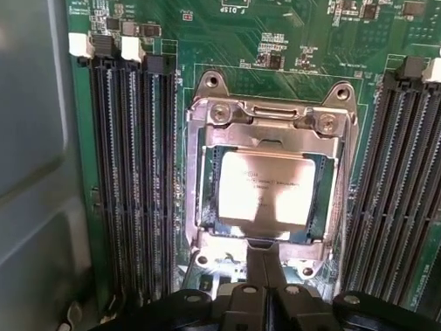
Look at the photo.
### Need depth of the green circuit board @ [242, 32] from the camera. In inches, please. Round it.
5

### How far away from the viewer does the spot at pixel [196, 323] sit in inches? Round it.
4

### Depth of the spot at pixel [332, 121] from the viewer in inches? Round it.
6

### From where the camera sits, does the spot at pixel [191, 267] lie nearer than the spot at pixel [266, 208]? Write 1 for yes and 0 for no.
0

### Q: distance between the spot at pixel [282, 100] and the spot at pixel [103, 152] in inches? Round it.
3

